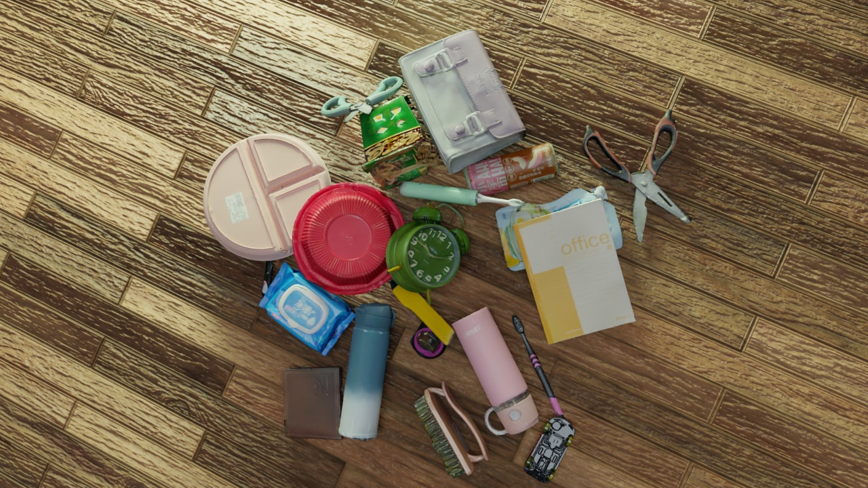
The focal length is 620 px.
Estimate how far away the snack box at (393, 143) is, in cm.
102.6
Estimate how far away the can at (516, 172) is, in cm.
101.3
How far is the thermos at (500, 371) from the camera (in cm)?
99.6
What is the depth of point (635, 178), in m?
0.995
